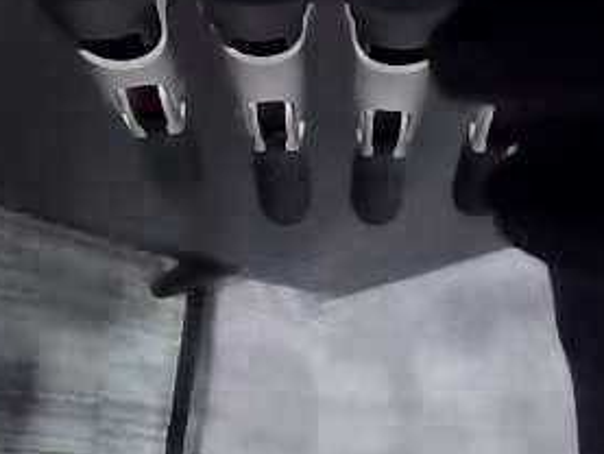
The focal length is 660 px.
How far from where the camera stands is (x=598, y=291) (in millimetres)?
62

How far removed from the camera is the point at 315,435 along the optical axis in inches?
20.83

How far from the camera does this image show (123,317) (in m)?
0.72

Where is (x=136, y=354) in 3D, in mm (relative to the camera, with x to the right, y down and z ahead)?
(-171, 136, 718)

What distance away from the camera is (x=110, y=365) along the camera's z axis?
701 mm

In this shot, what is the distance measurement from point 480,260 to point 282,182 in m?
0.28

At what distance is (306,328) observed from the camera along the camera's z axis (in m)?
0.58

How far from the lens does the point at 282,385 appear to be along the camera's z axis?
0.59 meters

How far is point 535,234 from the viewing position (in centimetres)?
6.3

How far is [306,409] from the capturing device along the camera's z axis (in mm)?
551

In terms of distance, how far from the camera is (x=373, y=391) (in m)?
0.48

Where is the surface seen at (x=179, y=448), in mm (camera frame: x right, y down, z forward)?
(-129, 237, 709)

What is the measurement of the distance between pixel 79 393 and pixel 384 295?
1.158 ft

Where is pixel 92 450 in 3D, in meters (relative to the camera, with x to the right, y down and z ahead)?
(-0.206, 0.224, 0.676)
